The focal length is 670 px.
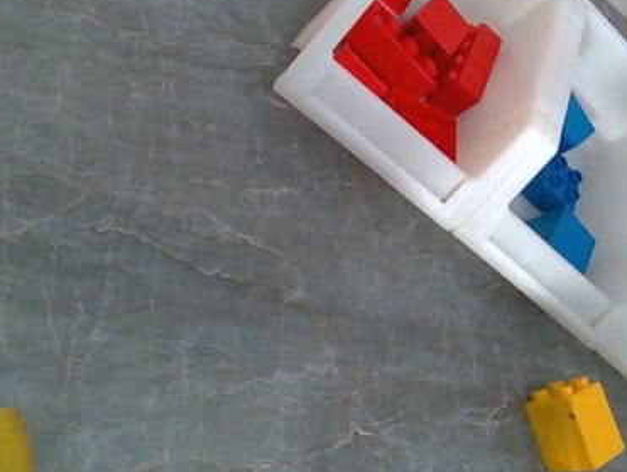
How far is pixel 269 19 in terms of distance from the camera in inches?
14.20

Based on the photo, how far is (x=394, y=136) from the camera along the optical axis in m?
0.327

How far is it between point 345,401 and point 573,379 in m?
0.145

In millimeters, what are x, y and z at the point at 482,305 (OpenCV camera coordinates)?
(98, 40, 384)

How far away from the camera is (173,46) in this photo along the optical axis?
0.321 metres

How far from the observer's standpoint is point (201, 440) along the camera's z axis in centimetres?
27.3

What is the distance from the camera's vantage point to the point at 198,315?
0.287 metres

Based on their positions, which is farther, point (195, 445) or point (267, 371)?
point (267, 371)

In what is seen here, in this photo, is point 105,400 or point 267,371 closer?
point 105,400

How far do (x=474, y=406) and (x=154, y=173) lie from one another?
20.5 centimetres

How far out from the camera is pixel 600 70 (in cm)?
43.1

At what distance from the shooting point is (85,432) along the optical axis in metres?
0.250

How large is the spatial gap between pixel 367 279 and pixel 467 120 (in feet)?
0.390

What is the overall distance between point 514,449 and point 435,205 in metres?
0.141

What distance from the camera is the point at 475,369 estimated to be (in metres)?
0.366

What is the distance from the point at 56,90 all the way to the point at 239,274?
0.111 metres

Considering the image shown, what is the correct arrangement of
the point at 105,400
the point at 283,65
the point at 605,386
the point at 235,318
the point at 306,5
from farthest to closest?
the point at 605,386, the point at 306,5, the point at 283,65, the point at 235,318, the point at 105,400

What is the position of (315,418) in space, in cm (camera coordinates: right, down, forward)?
(0.1, 8.1, 30.3)

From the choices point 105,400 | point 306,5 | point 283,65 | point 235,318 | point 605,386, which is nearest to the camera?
point 105,400

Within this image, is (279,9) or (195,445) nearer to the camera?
(195,445)

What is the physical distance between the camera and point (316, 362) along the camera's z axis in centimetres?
31.2

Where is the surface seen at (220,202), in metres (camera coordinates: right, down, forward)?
(-0.043, -0.016, 0.310)
